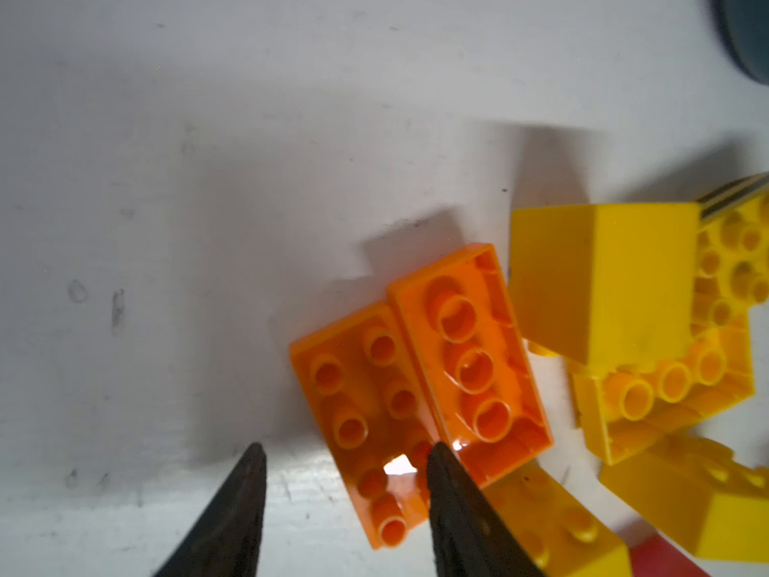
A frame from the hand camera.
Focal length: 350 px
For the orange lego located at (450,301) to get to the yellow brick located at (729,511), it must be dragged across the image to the right.
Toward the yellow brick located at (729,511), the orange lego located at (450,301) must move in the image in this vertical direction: down.
